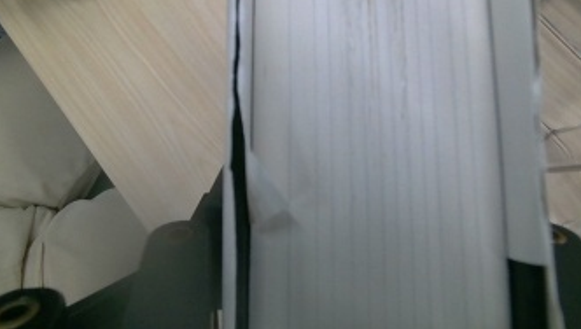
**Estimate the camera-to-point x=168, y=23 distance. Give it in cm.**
32.0 cm

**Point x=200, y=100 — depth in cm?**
31.2 cm

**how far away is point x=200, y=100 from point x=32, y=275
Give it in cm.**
27.3 cm

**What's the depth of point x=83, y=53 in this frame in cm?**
33.2 cm

